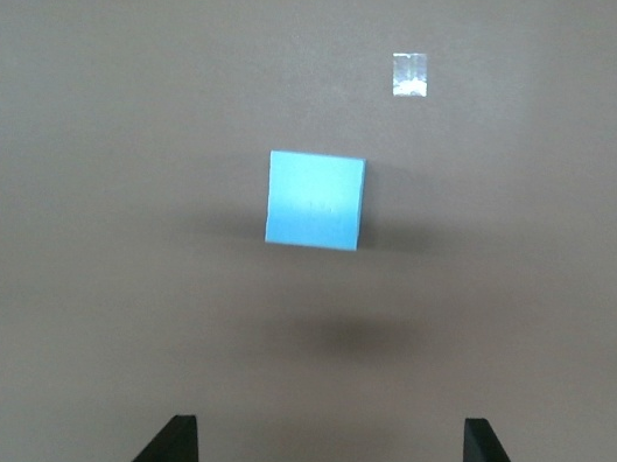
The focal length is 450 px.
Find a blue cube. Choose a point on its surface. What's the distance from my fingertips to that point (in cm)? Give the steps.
Where the fingertips would meet: at (332, 426), depth ~ 16.4 cm
Blue cube: at (315, 200), depth ~ 29.9 cm
Ahead = object depth - fingertip depth = 29.9 - 16.4 = 13.5 cm
Right of the fingertips ~ -1.9 cm
Down from the fingertips ~ -9.9 cm
Distance = sqrt(ahead**2 + right**2 + down**2) = sqrt(13.5**2 + (-1.9)**2 + (-9.9)**2) = 16.8 cm
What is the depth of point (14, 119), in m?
0.345
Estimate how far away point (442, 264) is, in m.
0.365
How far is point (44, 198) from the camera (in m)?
0.358
